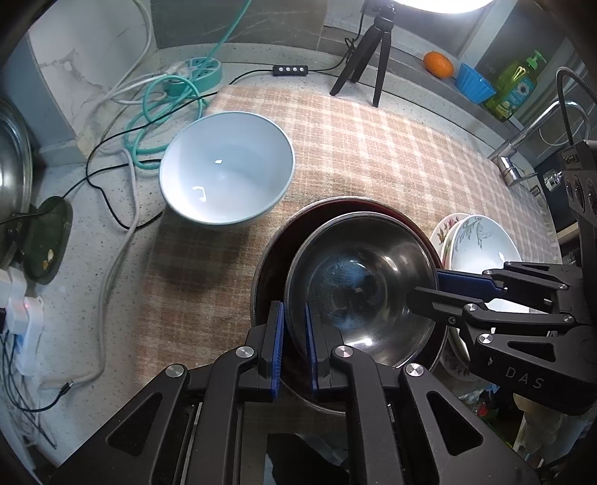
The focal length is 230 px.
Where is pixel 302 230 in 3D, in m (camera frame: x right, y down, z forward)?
(0.005, -0.011, 0.143)

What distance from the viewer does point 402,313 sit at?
15.0 cm

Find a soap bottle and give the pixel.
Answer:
[516,85]

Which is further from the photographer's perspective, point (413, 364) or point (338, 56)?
point (338, 56)

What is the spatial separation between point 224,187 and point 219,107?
0.478 ft

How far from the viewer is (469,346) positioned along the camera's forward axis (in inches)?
2.95

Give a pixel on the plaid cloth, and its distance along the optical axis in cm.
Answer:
(373, 149), 26.5 cm

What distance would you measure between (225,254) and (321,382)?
15.2 cm

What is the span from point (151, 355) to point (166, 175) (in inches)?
6.04

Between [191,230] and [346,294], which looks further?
[191,230]

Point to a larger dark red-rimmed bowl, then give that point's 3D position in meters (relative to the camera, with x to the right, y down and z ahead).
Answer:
[272, 253], at (-0.013, 0.003, 0.135)

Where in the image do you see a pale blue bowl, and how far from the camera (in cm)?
(227, 171), 19.2 cm

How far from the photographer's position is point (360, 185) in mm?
237

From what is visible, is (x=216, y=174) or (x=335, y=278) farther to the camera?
(x=216, y=174)

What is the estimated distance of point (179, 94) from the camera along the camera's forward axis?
28.8cm

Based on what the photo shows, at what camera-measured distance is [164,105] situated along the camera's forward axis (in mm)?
283

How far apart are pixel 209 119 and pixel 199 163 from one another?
0.042 metres

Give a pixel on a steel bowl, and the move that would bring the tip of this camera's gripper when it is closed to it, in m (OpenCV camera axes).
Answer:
[358,283], offset (0.046, -0.009, 0.027)

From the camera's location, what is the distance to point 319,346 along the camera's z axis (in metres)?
0.082

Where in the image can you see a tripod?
[383,56]

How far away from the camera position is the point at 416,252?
145mm

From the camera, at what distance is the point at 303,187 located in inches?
8.94

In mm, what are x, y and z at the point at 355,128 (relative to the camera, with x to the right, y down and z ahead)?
(83, -164, 276)
